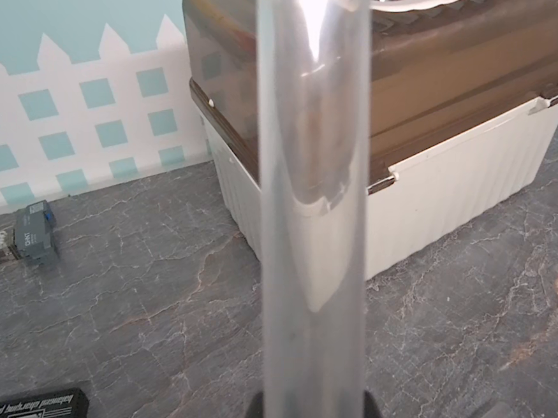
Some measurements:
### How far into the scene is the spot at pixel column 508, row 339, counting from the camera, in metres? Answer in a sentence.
The spot at pixel column 508, row 339 is at a depth of 0.340m.

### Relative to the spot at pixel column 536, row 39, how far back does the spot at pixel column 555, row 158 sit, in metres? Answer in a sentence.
The depth offset of the spot at pixel column 555, row 158 relative to the spot at pixel column 536, row 39 is 0.176m.

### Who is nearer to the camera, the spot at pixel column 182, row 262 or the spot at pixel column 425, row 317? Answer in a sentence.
Of the spot at pixel column 182, row 262 and the spot at pixel column 425, row 317, the camera is closer to the spot at pixel column 425, row 317.

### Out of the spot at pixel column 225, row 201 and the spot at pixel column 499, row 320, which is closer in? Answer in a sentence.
Between the spot at pixel column 499, row 320 and the spot at pixel column 225, row 201, the nearer to the camera turns out to be the spot at pixel column 499, row 320.

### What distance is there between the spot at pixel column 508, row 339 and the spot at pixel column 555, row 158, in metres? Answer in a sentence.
The distance of the spot at pixel column 508, row 339 from the spot at pixel column 555, row 158 is about 0.265m.

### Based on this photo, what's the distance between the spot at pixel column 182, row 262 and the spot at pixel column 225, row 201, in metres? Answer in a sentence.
In the real scene, the spot at pixel column 182, row 262 and the spot at pixel column 225, row 201 are separated by 0.074m, point to point.

